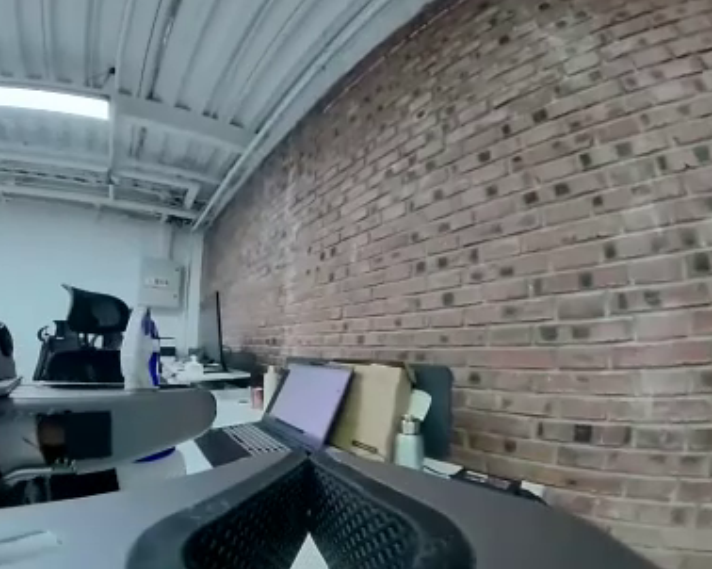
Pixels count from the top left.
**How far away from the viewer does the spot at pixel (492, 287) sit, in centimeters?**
The spot at pixel (492, 287) sits about 74.6 cm away.

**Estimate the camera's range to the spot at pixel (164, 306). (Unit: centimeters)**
The depth is 277.6 cm.

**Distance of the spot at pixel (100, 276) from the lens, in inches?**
Somewhere near 93.3 in.

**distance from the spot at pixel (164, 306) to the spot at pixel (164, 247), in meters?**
I get 0.711 m.

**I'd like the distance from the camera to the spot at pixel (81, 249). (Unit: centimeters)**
Roughly 226.4 cm.

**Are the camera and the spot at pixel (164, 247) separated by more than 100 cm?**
Yes.

